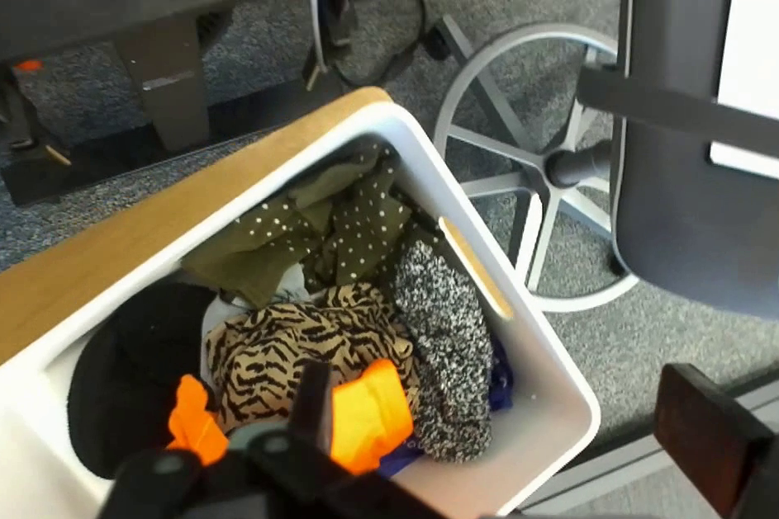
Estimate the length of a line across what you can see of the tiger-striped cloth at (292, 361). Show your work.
Actual size ≈ 16.0 cm
Edges: (213, 375), (411, 342)
Size in the image = √((411 − 213)² + (375 − 342)²) = 201 px
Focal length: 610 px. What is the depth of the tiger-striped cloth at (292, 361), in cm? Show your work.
Distance = focal length × actual size ÷ size in the image = 610 × 16.0 ÷ 201 = 48.6 cm
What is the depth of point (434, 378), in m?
0.501
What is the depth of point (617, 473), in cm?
148.6
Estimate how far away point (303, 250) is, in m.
0.496
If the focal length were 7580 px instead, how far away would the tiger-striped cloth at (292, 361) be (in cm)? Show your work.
Distance = focal length × actual size ÷ size in the image = 7580 × 16.0 ÷ 201 = 603.4 cm
